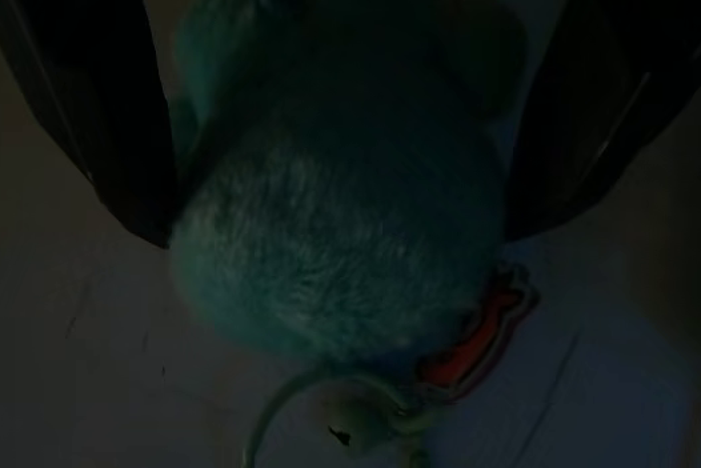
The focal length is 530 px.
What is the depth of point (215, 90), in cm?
8.3
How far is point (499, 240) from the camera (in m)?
0.088
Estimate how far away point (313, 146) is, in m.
0.077
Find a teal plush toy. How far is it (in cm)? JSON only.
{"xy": [336, 236], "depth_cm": 7.7}
